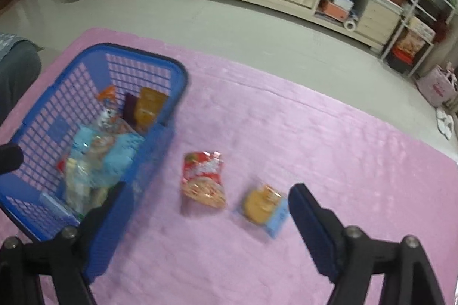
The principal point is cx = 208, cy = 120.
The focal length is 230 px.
position of the red snack packet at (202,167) wrt camera, x right, y down, z forward, units m?
Answer: (-0.014, 0.058, 0.318)
